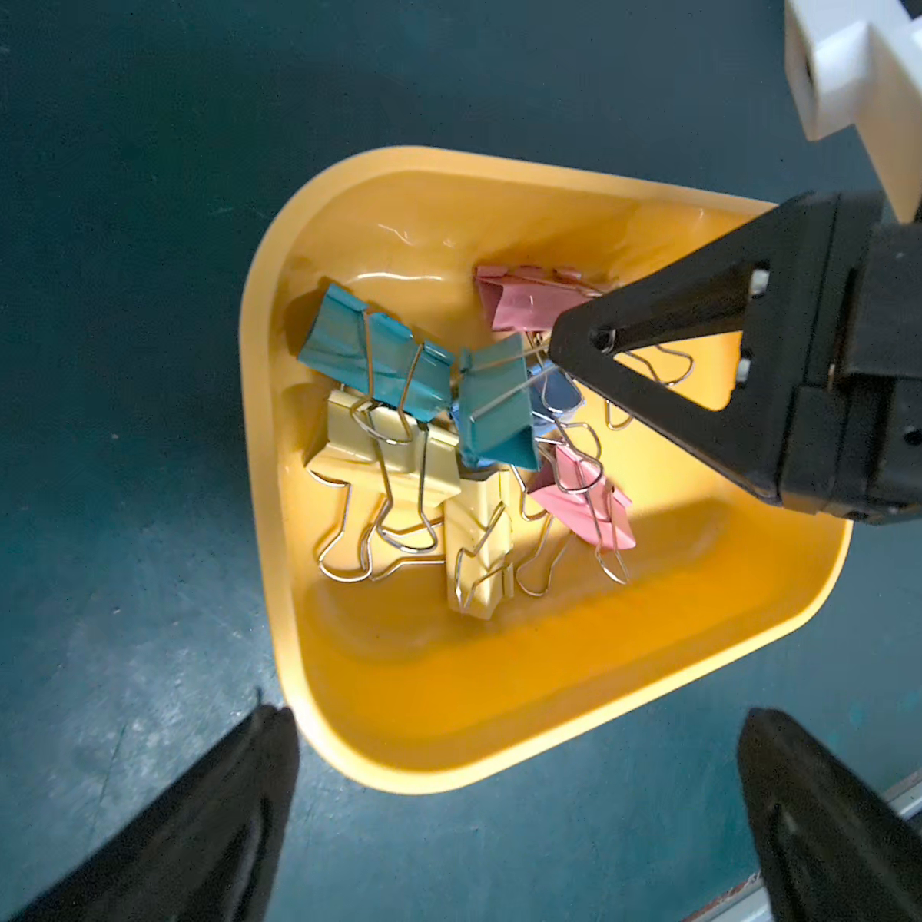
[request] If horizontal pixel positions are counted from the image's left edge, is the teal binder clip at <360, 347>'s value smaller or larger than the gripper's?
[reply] smaller
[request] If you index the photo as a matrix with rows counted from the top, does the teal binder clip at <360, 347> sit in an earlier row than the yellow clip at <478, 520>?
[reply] yes
